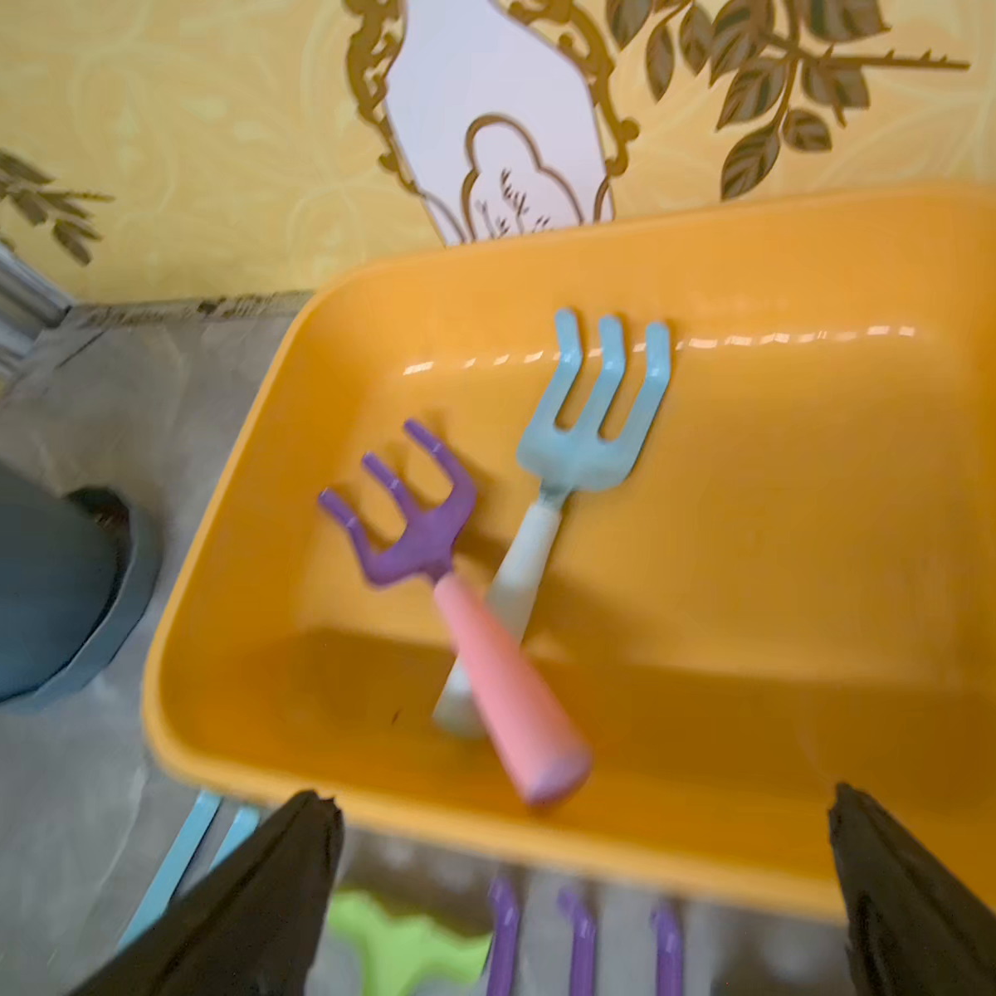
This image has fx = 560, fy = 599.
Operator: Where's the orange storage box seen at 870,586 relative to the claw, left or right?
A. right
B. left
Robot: A.
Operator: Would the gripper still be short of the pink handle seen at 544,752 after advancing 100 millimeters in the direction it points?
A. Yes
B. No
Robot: B.
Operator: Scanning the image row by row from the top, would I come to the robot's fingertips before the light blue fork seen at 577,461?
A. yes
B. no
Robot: B.
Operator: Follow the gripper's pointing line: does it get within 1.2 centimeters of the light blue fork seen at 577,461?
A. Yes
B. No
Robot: B.
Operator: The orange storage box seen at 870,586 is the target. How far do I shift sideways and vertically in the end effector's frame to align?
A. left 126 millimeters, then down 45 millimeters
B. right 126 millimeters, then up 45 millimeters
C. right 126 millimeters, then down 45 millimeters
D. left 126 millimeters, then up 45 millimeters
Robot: C.
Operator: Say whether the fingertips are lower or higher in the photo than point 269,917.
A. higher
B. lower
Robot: A.
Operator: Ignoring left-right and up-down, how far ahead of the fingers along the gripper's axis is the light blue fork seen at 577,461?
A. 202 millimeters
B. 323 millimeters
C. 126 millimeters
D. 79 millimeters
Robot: A.
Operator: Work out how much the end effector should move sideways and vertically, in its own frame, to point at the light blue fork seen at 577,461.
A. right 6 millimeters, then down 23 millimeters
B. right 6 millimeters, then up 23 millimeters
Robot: A.
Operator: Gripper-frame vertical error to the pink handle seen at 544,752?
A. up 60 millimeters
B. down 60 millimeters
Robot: B.
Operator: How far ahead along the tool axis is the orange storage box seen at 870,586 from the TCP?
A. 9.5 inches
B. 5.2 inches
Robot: B.
